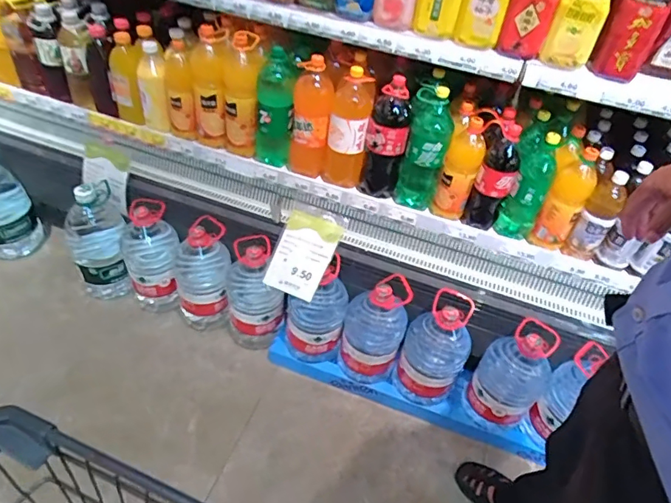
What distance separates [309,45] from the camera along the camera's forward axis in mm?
1238

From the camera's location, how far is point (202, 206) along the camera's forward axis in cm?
135.2

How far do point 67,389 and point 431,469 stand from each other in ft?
2.993

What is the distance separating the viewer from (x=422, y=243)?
1241 millimetres

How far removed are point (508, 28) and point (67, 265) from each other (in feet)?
4.717

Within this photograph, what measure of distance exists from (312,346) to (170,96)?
2.518 ft

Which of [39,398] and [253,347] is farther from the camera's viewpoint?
[253,347]

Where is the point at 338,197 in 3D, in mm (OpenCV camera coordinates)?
(7, -145, 1302)

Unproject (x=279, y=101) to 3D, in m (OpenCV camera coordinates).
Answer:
(-0.139, -0.371, 1.208)

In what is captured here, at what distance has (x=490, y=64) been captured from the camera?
3.437 ft

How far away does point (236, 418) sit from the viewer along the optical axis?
4.084ft

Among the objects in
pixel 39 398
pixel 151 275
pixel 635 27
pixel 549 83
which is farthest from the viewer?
pixel 151 275

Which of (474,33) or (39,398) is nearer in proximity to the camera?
(474,33)

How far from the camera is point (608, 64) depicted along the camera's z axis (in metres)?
0.982

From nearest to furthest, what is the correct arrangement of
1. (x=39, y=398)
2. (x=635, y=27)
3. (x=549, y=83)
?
(x=635, y=27)
(x=549, y=83)
(x=39, y=398)

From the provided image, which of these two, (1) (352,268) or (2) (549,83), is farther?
(1) (352,268)

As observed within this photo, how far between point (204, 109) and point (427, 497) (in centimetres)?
110.6

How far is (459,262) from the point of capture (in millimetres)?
1229

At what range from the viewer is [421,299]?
47.13 inches

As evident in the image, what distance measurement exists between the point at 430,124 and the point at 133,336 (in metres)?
1.003

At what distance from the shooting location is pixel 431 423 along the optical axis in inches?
49.65

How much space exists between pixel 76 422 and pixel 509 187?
1.143 metres

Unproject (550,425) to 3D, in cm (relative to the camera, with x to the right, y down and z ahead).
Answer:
(49.2, 39.9, 111.9)
